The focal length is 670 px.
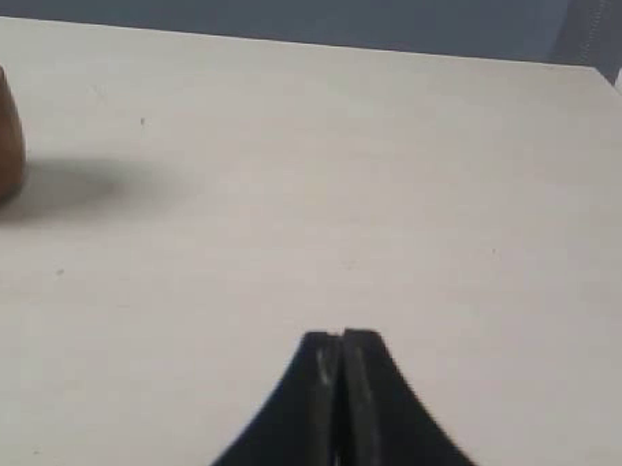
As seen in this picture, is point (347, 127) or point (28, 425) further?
point (347, 127)

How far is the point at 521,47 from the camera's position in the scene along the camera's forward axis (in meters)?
0.942

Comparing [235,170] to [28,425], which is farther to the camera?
[235,170]

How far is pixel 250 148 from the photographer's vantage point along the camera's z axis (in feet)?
1.637

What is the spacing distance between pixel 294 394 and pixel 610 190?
1.533 feet

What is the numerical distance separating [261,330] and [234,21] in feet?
2.069

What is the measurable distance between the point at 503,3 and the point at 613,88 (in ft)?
0.994

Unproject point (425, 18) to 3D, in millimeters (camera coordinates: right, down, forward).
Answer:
(157, -293, 902)

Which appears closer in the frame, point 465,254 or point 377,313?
point 377,313

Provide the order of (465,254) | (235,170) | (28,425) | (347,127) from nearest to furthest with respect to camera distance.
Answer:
(28,425) < (465,254) < (235,170) < (347,127)

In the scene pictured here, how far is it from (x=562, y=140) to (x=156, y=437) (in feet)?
1.349

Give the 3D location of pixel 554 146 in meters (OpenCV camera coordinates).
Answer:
(0.200, -0.071, 0.543)

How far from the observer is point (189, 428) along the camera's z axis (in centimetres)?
30.8

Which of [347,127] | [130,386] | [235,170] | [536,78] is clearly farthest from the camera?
[536,78]

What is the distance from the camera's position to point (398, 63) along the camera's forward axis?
2.124 feet

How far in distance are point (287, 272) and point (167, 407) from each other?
4.30 inches

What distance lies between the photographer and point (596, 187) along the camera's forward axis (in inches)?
19.66

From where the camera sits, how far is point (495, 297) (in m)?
0.393

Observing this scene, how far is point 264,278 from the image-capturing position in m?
0.389

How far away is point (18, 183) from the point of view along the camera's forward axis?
0.418m

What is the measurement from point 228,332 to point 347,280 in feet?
0.257

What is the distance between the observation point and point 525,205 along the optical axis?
47.3 cm

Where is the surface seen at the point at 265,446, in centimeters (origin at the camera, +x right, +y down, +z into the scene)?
(-0.5, 2.5, 8.1)
